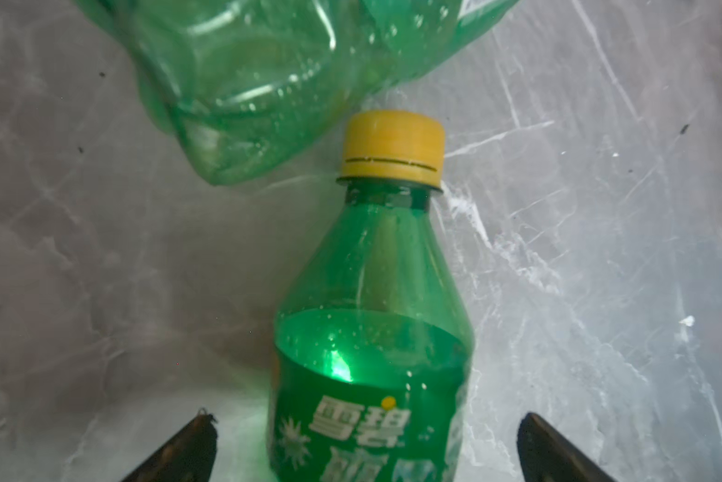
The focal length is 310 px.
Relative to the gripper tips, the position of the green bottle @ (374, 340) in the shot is higher.
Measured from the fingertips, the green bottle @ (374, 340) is 3.7 cm away.
